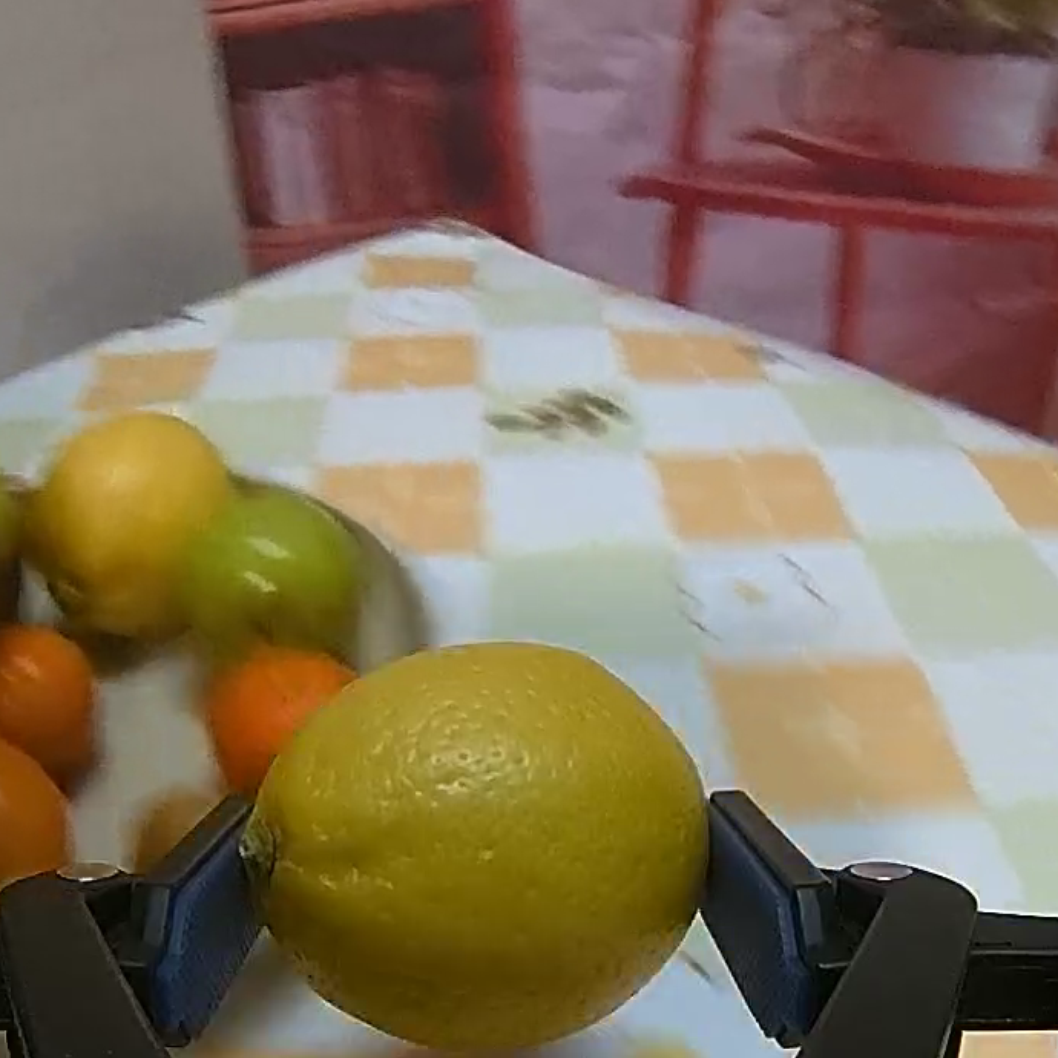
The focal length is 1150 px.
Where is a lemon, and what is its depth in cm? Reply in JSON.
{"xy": [474, 853], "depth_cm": 11.4}
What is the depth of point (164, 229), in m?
1.11
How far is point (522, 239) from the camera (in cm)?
79.3
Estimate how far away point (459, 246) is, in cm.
57.4
